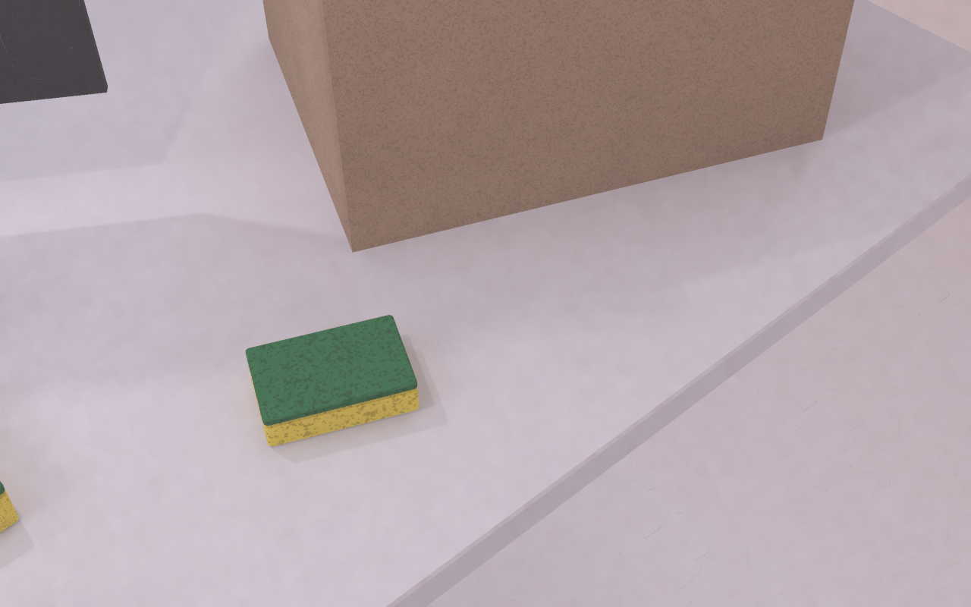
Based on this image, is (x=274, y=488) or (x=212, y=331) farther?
(x=212, y=331)

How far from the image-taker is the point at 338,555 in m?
0.766

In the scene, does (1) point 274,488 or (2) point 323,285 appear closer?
(1) point 274,488

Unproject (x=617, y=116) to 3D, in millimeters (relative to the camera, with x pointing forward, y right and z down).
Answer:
(945, 99, -140)

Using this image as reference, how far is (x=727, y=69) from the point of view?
37.35 inches

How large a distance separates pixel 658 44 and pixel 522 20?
114 millimetres

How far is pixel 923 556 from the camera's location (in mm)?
1600

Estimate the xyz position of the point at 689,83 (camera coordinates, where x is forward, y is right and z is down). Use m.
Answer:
(0.946, 0.153, -0.165)

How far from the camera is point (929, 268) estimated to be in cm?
196.0

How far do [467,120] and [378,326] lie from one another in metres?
0.164

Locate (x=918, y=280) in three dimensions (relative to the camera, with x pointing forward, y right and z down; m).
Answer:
(1.942, 0.668, -0.036)

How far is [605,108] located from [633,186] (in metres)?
0.087

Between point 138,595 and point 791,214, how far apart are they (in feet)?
1.817

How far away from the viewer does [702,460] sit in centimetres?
170.9

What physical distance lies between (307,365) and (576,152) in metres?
0.272

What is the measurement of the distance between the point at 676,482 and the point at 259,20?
856mm

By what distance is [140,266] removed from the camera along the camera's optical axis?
94.4 centimetres

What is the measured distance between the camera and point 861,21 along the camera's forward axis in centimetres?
115.6

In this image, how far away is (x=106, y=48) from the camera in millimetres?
1141

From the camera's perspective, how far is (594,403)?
84.7cm
